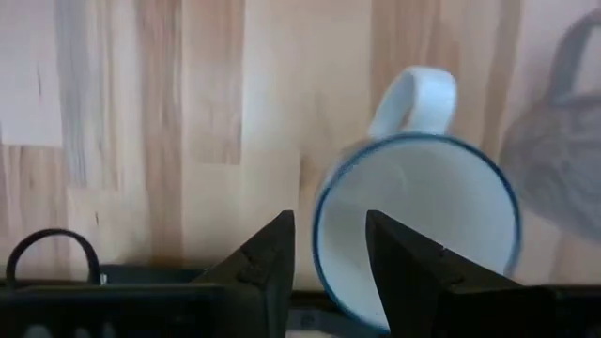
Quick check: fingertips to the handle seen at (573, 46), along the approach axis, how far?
about 5.4 in
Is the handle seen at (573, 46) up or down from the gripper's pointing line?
up
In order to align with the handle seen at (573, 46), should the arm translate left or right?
right
